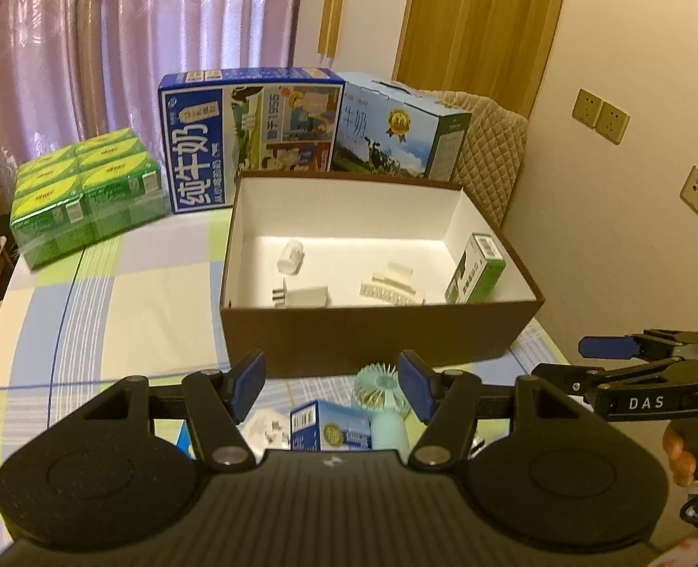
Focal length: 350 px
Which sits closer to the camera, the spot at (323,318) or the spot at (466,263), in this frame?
the spot at (323,318)
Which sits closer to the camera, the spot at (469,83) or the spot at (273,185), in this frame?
the spot at (273,185)
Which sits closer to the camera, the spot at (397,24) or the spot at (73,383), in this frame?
the spot at (73,383)
